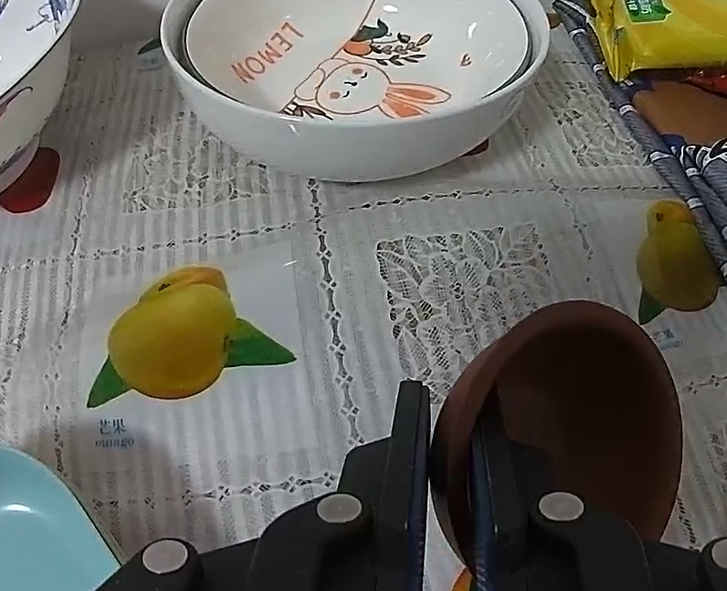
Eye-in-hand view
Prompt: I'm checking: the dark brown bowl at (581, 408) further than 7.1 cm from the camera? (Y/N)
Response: Y

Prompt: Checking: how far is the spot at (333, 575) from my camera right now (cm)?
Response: ~7.3 cm

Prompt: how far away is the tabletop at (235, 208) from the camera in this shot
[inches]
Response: ~10.5 in

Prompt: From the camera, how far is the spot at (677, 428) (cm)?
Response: ~12.3 cm

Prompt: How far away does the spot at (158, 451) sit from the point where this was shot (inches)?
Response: ~8.1 in

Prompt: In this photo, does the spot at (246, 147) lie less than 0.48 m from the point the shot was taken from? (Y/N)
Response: Y

